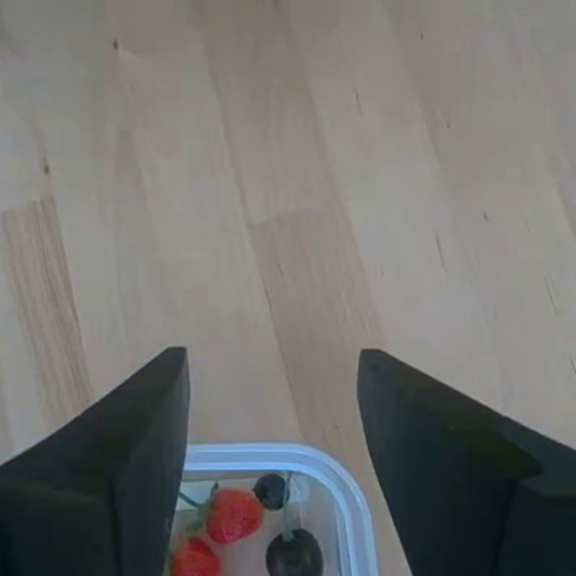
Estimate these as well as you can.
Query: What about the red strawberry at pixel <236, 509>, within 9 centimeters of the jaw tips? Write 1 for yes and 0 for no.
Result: 0
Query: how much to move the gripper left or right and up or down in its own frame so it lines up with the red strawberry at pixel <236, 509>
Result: 1.0 centimeters left, 11.4 centimeters down
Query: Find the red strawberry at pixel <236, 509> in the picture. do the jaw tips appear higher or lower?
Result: higher
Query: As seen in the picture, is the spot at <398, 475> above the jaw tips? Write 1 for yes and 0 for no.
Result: 0
